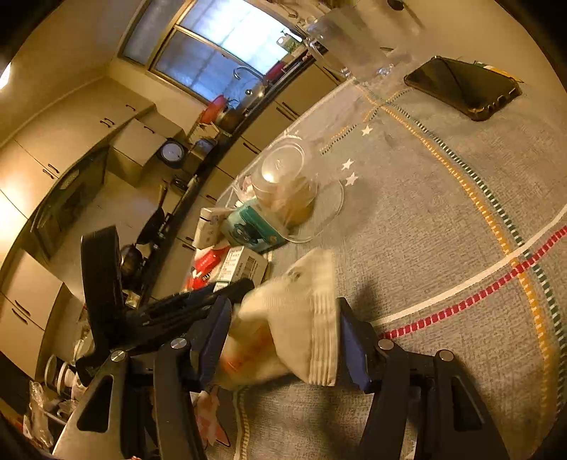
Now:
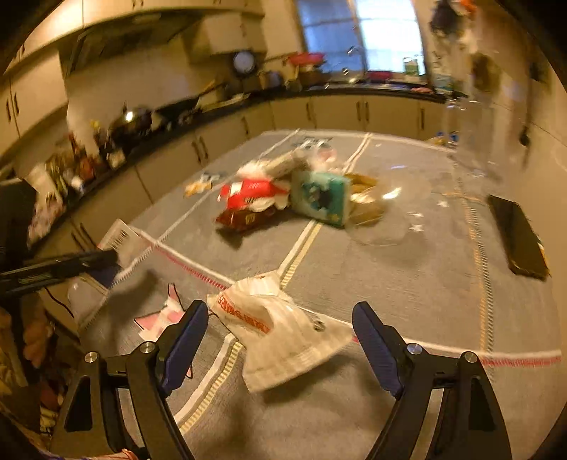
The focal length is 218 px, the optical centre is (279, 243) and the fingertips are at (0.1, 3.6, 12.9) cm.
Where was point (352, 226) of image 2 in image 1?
[294, 231]
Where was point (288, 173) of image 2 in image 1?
[218, 232]
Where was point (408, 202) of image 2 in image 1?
[333, 161]
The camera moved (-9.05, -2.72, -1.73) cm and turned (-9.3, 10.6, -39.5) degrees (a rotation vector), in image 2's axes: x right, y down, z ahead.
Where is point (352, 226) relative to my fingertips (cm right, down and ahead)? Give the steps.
Same point in image 1: (294, 231)
Lens distortion: small
Corrected for the turn = (294, 231) rotated by (9.3, -10.6, 39.5) degrees = (273, 197)
Disparity in x = 273 − 352 = -79 px
Pixels from centre = 273 − 279 = -6 px
Depth = (focal length × move right − pixels from centre × move ahead) / disparity = (218 × (-9.05) − (-6) × (-1.73)) / (-79) = (-1972.9 − 10.38) / (-79) = -1983.28 / (-79) = 25.1 cm
Right of the camera ≈ 8.8 cm
Down from the camera ≈ -2.1 cm
From the fingertips = (right, down, depth) − fingertips = (8.8, -2.1, 25.1) − (0.1, 3.6, 12.9) = (8.7, -5.7, 12.2) cm
Between the fingers? no
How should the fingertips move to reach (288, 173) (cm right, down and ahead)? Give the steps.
Same point in image 1: (218, 232)
Lens distortion: small
Corrected for the turn = (218, 232) rotated by (9.3, -10.6, 39.5) degrees = (208, 142)
Disparity in x = 208 − 288 = -80 px
Pixels from centre = 208 − 279 = -71 px
Depth = (focal length × move right − pixels from centre × move ahead) / disparity = (218 × (-9.05) − (-71) × (-1.73)) / (-80) = (-1972.9 − 122.83) / (-80) = -2095.73 / (-80) = 26.2 cm
Right of the camera ≈ 1.2 cm
Down from the camera ≈ -8.7 cm
From the fingertips = (right, down, depth) − fingertips = (1.2, -8.7, 26.2) − (0.1, 3.6, 12.9) = (1.1, -12.3, 13.3) cm
Between the fingers? no
